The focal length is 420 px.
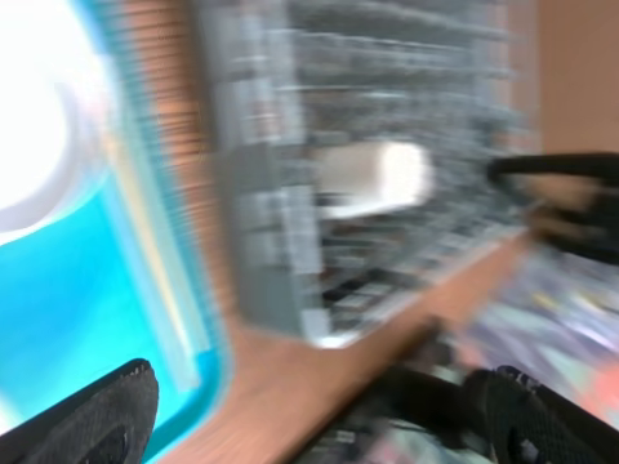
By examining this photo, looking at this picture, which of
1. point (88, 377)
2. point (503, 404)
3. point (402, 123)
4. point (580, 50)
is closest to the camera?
point (503, 404)

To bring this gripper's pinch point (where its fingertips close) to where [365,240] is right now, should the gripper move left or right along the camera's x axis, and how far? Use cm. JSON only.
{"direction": "right", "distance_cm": 6.2}

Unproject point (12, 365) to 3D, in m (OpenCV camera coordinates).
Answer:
(-0.189, 0.085, 0.270)

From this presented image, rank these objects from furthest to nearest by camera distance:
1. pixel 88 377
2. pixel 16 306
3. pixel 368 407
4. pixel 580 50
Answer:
pixel 580 50 > pixel 368 407 > pixel 88 377 > pixel 16 306

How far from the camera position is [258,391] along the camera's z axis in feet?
1.336

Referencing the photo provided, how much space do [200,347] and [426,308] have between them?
368 mm

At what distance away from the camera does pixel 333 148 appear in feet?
1.322

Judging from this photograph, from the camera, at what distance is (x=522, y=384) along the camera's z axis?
79mm

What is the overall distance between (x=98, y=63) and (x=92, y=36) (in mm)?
18

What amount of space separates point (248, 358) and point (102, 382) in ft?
1.090

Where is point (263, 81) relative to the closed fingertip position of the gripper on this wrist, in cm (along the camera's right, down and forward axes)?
(-3.5, -14.1, 20.5)

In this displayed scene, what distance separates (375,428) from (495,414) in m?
0.457

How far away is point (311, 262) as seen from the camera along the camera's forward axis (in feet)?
1.029

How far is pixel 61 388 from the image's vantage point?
0.289 m

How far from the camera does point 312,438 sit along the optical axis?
45.6 cm

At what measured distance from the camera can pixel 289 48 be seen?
398 mm

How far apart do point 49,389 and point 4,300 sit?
0.221 feet

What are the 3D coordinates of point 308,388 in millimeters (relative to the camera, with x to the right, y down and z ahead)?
(0, 170, 454)

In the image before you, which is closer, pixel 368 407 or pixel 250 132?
pixel 250 132

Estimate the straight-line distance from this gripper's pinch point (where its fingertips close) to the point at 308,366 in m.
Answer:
0.376

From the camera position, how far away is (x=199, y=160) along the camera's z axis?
1.175 ft

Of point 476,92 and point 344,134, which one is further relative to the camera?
point 476,92

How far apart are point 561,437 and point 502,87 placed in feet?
2.180

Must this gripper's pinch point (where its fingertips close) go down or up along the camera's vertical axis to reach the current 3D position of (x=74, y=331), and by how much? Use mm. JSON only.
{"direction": "down", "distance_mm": 35}

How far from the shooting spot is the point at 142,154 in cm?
32.2

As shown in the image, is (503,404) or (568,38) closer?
(503,404)

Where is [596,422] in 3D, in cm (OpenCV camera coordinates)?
(4.6, 3.1, 6.5)
